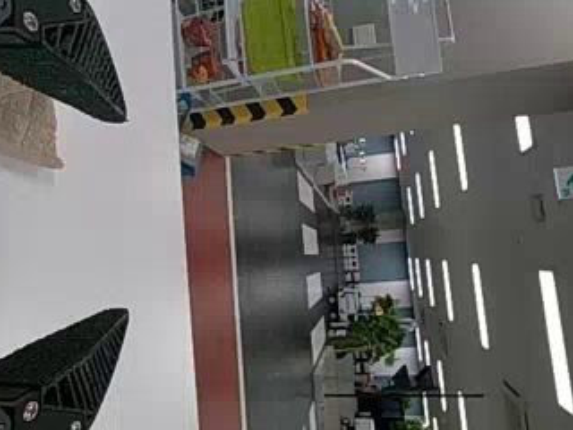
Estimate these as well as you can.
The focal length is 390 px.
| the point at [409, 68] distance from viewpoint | 1721 millimeters |
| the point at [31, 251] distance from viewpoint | 294 millimeters |
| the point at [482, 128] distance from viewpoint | 5275 millimeters |
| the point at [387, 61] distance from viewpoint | 2241 millimeters |
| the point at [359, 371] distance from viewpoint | 8024 millimeters |
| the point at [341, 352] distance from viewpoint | 8122 millimeters |
